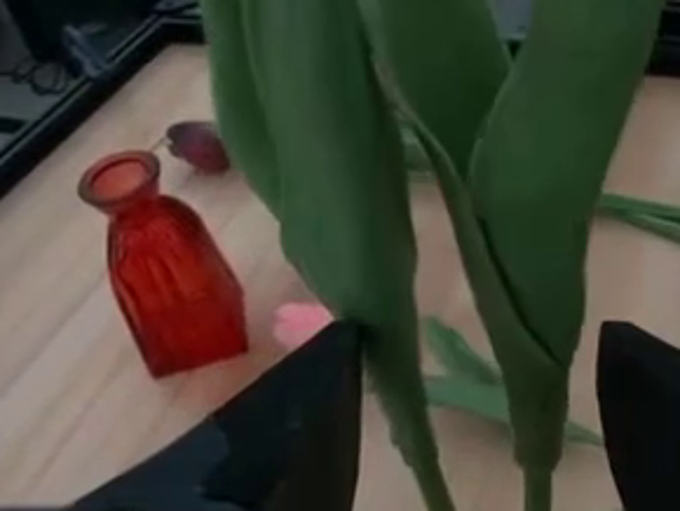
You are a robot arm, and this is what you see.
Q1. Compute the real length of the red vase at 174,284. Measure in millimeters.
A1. 115 mm

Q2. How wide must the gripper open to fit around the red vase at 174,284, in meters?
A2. 0.051 m

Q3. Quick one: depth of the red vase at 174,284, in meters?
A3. 0.366 m

